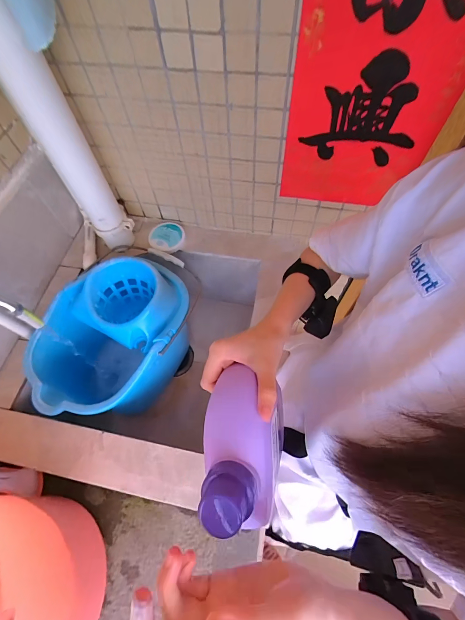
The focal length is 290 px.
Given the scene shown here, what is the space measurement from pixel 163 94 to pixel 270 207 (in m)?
0.307

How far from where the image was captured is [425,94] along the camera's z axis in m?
0.445

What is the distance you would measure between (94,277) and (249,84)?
0.480m

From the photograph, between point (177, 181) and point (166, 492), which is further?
point (177, 181)

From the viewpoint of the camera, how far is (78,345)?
0.679 metres

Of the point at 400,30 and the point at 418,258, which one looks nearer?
the point at 418,258

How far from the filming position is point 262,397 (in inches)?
10.05

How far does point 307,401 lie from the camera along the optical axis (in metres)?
0.390

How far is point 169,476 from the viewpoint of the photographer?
52.7 centimetres

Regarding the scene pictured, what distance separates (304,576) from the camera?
0.202 meters

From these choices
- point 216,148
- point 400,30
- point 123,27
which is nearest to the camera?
point 400,30

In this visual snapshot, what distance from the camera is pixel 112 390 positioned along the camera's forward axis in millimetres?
787

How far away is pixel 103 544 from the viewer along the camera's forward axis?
54.6cm

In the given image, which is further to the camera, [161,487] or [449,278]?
[161,487]

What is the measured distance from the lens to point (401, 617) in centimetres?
22.5

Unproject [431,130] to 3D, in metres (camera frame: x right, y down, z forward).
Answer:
(0.327, -0.294, 0.480)

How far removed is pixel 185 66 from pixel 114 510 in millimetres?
820

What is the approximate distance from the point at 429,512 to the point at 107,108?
73.7cm

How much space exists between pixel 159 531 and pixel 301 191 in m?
0.740

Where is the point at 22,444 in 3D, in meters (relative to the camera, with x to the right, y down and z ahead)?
(-0.396, 0.254, 0.552)

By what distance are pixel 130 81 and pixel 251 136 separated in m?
0.233

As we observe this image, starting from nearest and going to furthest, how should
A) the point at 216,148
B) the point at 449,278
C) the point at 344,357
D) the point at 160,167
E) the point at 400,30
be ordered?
1. the point at 449,278
2. the point at 344,357
3. the point at 400,30
4. the point at 216,148
5. the point at 160,167

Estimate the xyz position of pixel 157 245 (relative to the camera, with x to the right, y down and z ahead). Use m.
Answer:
(-0.193, -0.167, 0.756)
